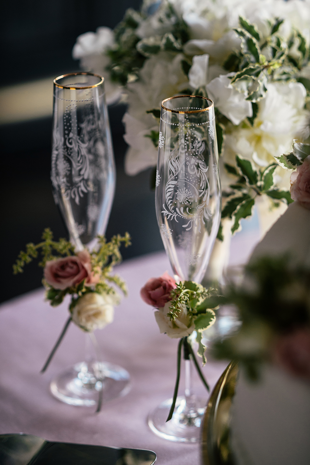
From the image, the width of the floral bouquet at (182,316) is estimated at 4.8cm.
From the image, the width of the gold rim champagne flute at (185,223) is estimated at 4.2cm.
The overall length of the floral bouquet at (182,316) works out to 10.2cm.
The true length of the gold rim champagne flute at (185,223), not its pixel size, is 23.9cm.
The distance from the camera to the white peony at (147,99) comes out to 62.5cm.
